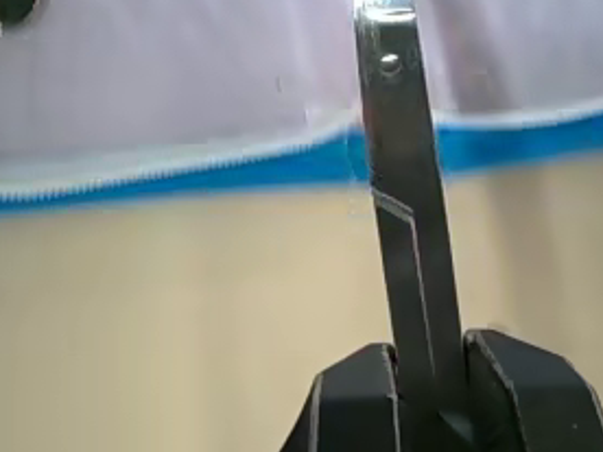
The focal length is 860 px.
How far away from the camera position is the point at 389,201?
3.97 inches

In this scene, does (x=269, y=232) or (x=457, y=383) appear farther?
(x=269, y=232)

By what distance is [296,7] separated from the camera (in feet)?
0.539

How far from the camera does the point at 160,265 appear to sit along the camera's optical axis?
0.157 metres

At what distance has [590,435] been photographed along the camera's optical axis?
0.069 meters

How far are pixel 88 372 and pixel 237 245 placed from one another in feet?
0.115

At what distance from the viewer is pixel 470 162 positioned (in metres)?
0.157

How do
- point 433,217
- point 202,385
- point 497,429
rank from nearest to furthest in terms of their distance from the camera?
point 497,429 < point 433,217 < point 202,385

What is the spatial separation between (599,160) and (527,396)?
0.335ft

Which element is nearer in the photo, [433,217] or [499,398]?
[499,398]

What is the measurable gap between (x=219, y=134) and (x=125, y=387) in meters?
0.049

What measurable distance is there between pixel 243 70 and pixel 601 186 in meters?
0.072

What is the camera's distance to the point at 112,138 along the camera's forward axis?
156 mm

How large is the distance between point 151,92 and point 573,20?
0.261 ft

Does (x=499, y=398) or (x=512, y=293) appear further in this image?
(x=512, y=293)

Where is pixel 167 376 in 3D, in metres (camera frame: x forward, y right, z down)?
(0.155, -0.024, 0.027)

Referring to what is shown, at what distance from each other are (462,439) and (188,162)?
0.086m

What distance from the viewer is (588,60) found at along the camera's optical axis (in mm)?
162

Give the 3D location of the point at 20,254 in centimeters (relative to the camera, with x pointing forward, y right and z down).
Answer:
(15.5, -5.0, 0.5)

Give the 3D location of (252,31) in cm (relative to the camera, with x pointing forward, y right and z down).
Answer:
(16.3, -0.9, -3.5)

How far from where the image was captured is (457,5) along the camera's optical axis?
0.165m

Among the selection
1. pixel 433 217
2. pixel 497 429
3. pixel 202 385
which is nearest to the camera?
pixel 497 429

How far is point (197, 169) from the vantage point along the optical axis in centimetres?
15.6
